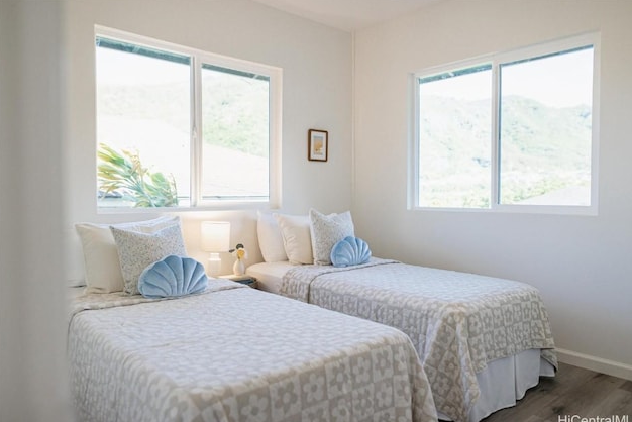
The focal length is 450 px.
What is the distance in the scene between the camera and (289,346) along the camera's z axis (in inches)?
68.2

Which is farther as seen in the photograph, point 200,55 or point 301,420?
point 200,55

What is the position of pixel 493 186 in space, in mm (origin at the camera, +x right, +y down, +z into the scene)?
(1420, -198, 3595)

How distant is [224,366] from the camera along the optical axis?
1534 millimetres

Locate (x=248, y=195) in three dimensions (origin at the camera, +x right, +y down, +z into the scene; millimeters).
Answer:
(-586, -137, 3930)

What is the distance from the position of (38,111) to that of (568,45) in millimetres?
3576

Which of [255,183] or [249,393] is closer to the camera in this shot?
[249,393]

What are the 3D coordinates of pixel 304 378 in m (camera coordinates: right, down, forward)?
(-0.04, 0.58, 1.55)

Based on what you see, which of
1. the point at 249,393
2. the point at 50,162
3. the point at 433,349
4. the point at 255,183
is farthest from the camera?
the point at 255,183

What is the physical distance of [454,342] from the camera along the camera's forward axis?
228 cm

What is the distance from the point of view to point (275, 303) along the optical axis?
241cm

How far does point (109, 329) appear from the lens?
1.92m

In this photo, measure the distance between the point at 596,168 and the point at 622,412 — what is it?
1.51m

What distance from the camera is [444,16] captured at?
12.4ft

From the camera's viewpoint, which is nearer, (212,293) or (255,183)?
(212,293)

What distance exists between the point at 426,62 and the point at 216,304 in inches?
111

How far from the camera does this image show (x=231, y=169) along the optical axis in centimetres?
380

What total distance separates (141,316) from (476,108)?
120 inches

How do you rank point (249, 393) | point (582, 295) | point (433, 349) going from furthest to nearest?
1. point (582, 295)
2. point (433, 349)
3. point (249, 393)

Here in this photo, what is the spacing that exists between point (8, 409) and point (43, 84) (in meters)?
0.27

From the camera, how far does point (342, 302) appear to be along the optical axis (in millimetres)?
2851

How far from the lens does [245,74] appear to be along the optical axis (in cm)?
389

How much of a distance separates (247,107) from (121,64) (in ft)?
3.51
